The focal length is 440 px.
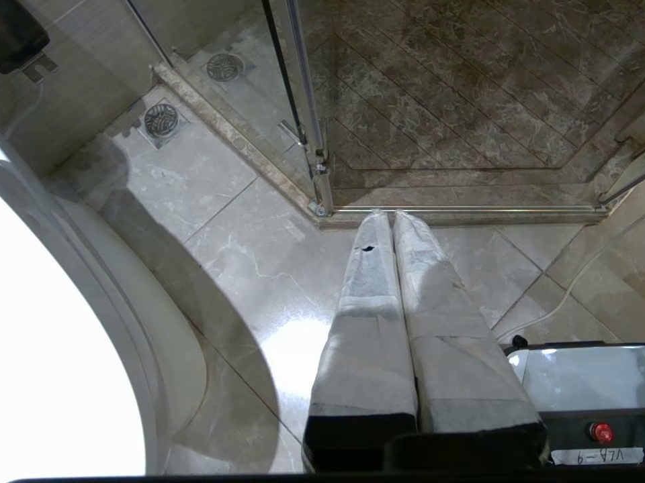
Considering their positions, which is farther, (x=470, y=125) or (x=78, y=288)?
(x=470, y=125)

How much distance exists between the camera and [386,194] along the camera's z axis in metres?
0.892

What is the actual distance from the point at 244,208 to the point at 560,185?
662 millimetres

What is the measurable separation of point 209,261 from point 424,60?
649 millimetres

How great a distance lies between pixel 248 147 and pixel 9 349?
61.6 centimetres

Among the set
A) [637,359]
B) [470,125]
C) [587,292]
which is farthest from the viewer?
[470,125]

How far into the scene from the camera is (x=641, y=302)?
32.65 inches

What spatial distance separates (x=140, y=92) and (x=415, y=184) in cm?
65.8

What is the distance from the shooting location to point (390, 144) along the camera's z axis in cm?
93.4

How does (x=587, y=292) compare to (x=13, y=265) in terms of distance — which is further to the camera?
(x=587, y=292)

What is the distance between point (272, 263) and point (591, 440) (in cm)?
62.0

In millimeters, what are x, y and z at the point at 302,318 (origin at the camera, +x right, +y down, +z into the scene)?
(-39, 154, 874)

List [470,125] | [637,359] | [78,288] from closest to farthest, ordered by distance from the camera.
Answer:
[78,288]
[637,359]
[470,125]

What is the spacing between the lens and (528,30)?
0.994m

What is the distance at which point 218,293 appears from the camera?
90.1 centimetres

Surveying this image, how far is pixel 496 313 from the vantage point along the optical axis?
843 millimetres

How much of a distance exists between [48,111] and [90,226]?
25.7 centimetres

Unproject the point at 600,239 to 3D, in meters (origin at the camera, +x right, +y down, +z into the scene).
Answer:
(0.576, -0.003, 0.868)

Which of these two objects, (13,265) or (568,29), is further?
(568,29)

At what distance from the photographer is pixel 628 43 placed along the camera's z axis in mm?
965

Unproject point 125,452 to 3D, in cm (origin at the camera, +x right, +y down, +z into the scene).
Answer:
(-18.7, 20.1, 42.6)

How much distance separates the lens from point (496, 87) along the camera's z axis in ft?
3.129

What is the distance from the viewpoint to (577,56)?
966mm
